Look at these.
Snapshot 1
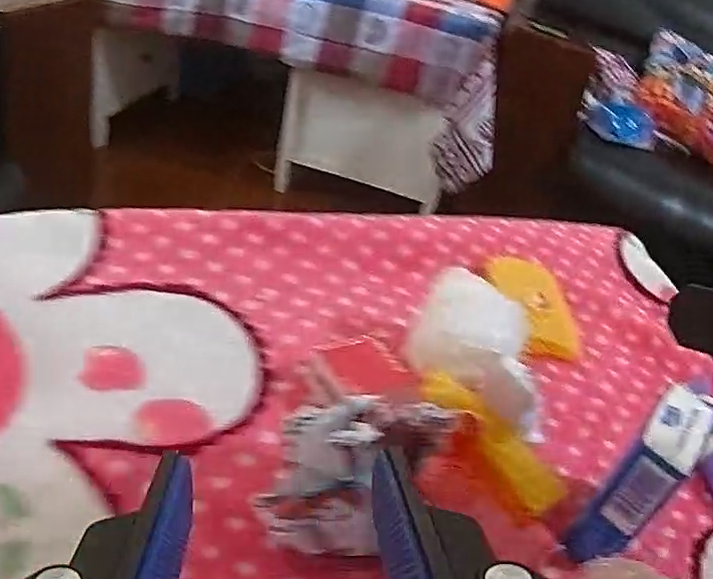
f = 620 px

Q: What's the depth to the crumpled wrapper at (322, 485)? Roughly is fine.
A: About 204 millimetres
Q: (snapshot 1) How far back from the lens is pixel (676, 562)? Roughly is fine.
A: About 257 millimetres
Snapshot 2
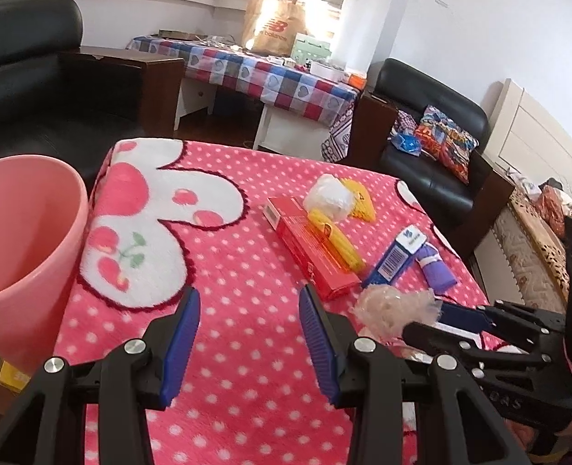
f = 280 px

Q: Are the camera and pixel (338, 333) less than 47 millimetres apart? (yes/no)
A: No
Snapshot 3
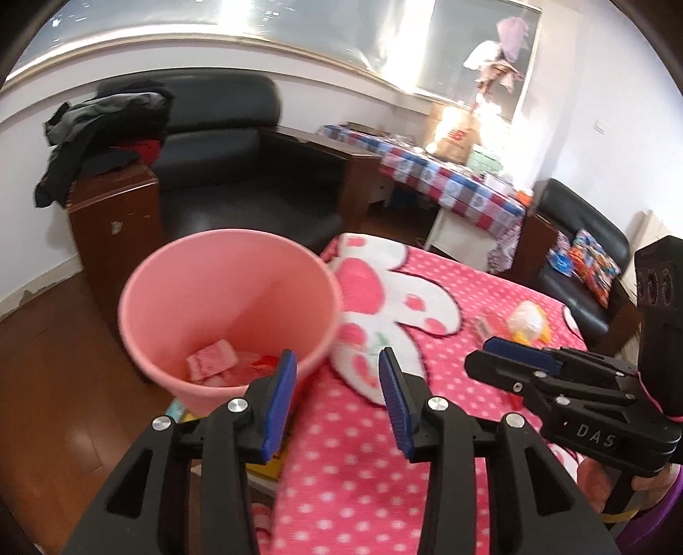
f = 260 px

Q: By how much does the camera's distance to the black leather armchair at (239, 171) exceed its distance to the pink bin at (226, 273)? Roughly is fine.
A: About 567 millimetres
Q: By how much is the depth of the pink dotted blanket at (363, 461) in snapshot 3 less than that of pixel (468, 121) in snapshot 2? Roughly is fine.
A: 1232 millimetres
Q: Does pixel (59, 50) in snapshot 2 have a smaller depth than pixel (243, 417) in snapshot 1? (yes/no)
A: No
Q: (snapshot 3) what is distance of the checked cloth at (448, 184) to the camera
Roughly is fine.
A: About 1190 millimetres
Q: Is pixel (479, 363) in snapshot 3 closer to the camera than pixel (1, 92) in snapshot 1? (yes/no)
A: Yes
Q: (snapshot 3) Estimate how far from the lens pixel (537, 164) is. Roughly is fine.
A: About 1237 millimetres
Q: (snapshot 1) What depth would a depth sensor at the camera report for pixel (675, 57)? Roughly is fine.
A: About 1353 millimetres
